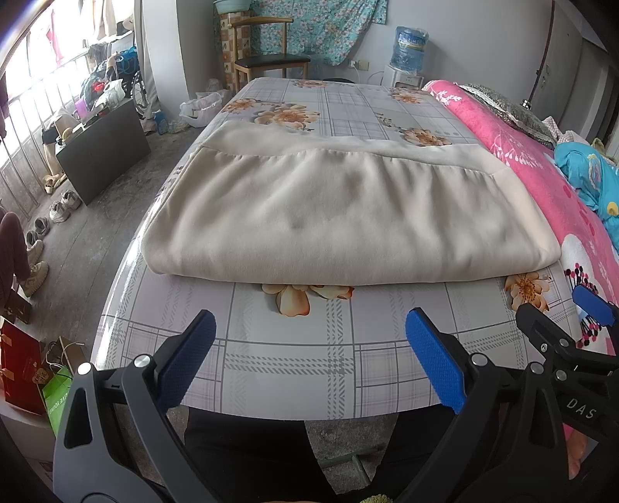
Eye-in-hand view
The distance separating the large cream garment at 341,216 and the wooden chair at 270,58 is roughly 1.499 meters.
The scene depth at the wooden chair at 270,58 is 1.128 meters.
The distance separating the point at 118,195 and the point at 284,66 is roughly 1.200 meters.
By my estimate, the large cream garment at 341,216 is 0.216 meters from the camera.
The camera sees the point at 308,291 at a depth of 0.201 meters.
The vector from the point at 299,210 to the point at 308,291 has a length of 0.073 meters.
